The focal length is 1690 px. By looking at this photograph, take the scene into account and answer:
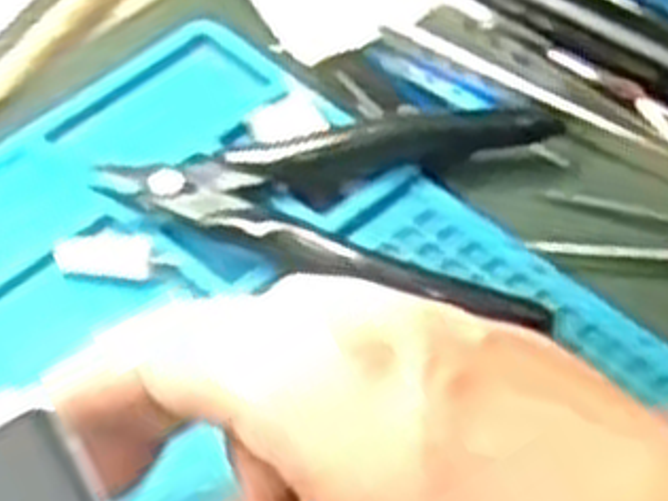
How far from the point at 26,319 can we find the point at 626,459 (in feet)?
0.61

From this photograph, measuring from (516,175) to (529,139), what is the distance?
14 mm

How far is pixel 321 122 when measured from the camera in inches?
18.46

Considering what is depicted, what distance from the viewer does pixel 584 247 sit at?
442 millimetres

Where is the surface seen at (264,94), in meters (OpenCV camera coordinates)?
(-0.019, -0.044, 0.477)

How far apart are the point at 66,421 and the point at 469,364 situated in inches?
3.62

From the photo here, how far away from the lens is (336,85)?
0.48 m

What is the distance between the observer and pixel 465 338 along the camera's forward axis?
321 millimetres

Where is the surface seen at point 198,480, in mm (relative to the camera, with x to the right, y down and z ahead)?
(-29, 50, 370)

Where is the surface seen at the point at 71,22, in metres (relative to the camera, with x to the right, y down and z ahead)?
(-0.078, -0.068, 0.510)

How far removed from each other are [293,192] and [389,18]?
0.245 feet

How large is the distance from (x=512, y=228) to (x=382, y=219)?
0.03m

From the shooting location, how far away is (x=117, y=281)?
43.6 cm

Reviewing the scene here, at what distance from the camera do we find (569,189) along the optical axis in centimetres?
45.6

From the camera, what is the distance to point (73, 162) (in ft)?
1.51

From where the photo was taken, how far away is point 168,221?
17.29 inches

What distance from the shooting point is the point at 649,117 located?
469 millimetres

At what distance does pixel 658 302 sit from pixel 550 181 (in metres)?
0.05
